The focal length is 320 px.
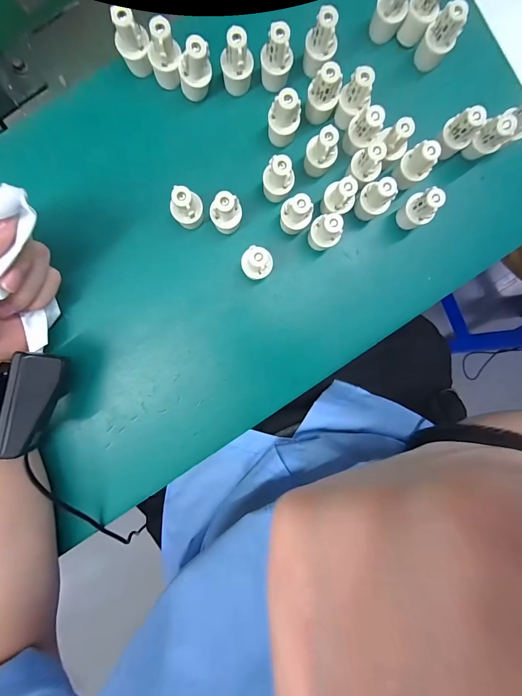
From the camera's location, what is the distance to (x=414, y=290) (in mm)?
281

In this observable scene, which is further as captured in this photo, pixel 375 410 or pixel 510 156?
pixel 375 410

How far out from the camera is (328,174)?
269mm

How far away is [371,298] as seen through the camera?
278 millimetres

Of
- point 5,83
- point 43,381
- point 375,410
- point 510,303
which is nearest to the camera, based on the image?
point 43,381

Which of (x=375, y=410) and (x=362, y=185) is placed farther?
(x=375, y=410)

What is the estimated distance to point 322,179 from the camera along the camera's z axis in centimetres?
27.0

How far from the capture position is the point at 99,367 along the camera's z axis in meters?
0.270

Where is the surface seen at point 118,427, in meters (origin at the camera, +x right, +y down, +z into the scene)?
(-0.121, 0.067, 0.273)

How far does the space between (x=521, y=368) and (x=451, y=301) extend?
38.7 cm

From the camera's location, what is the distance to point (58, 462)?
0.271m

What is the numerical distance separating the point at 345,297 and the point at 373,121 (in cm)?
12.7

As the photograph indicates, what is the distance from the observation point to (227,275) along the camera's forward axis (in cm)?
27.3

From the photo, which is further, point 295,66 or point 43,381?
point 295,66

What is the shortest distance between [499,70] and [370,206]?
169mm

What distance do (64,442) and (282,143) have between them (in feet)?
1.011

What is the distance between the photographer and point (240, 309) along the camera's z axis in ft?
0.910

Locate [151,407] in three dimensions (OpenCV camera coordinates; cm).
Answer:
(-9.2, 5.0, 27.3)

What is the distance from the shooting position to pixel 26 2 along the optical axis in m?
0.257

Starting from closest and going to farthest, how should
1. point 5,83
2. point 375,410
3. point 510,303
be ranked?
point 5,83 < point 375,410 < point 510,303

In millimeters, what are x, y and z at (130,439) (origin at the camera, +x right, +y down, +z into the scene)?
(-111, 78, 275)

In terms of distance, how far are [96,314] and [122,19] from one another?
20.3 cm

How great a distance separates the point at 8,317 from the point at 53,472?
133 mm
